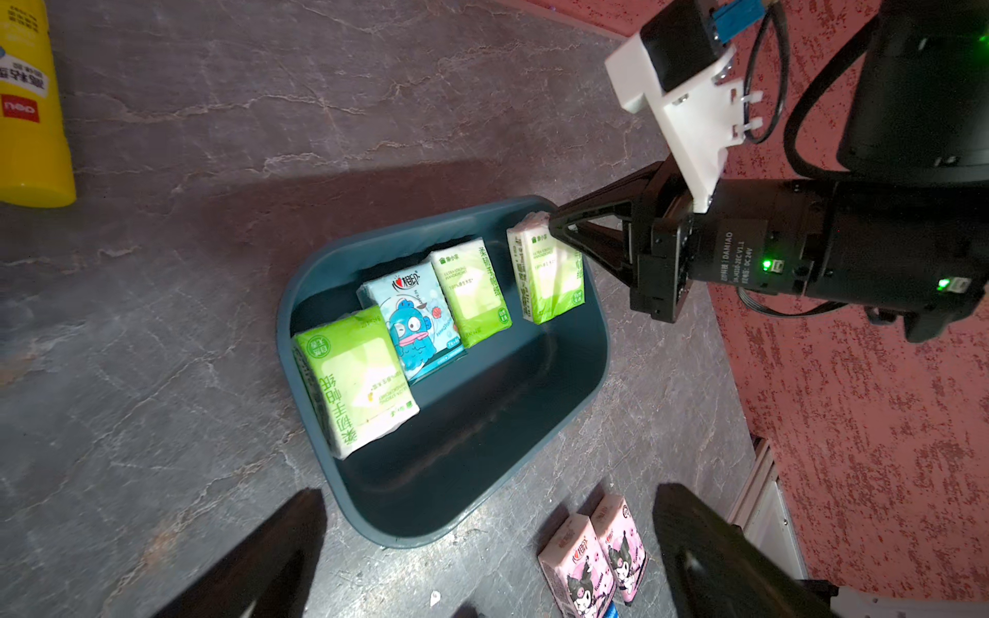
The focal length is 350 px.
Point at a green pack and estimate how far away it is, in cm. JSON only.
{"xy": [362, 400], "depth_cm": 20.8}
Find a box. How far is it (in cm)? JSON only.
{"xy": [572, 559], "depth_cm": 29.5}
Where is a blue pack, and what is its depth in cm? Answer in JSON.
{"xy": [407, 292], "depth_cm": 23.9}
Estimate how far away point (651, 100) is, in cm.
17.2
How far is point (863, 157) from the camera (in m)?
0.145
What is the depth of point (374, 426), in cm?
21.1
